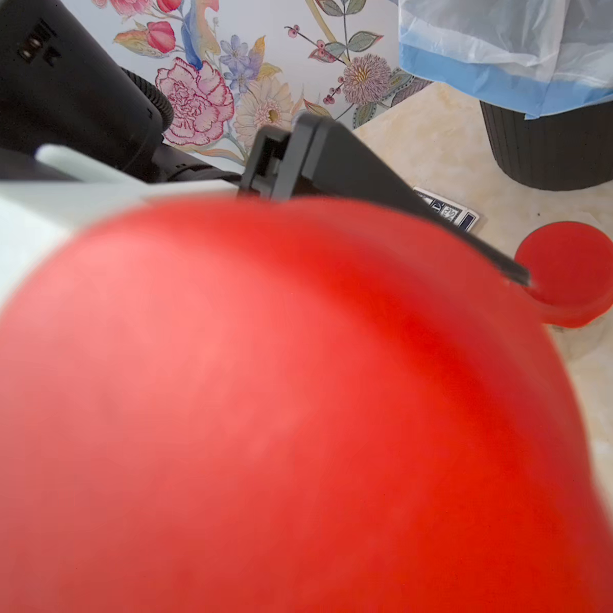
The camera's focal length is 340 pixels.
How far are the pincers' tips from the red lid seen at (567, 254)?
22.5 centimeters.
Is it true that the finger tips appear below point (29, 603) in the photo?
No.
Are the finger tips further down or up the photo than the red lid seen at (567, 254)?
Down.
